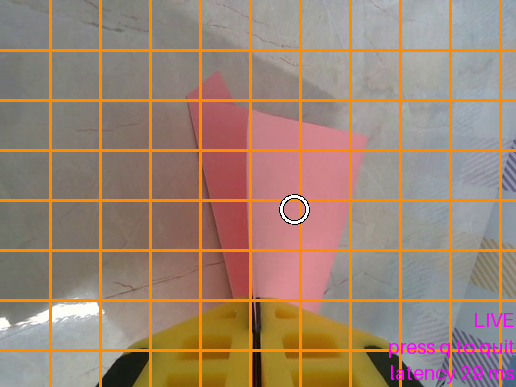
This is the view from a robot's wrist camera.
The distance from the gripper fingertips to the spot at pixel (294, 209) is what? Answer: About 7.3 centimetres
